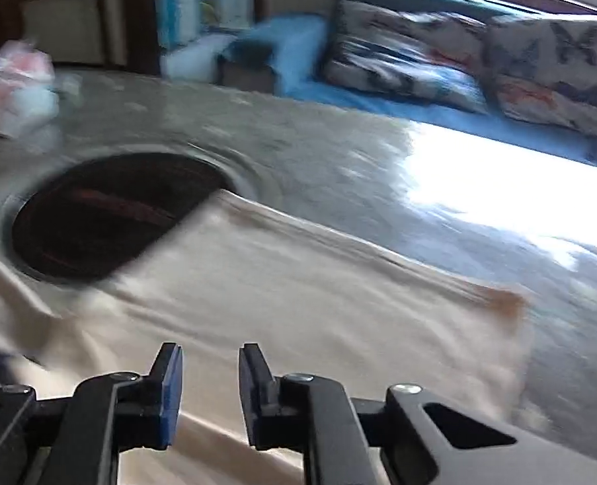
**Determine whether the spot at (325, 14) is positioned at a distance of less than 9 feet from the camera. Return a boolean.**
True

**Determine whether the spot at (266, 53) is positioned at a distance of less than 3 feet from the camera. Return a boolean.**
False

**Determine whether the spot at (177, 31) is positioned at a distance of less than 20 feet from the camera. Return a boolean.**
True

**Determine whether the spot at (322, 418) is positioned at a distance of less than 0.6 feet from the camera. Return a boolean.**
True

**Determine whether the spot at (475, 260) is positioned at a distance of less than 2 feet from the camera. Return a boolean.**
True

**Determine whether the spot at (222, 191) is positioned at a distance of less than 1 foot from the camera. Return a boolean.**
False

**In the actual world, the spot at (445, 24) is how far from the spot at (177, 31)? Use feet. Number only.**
7.1

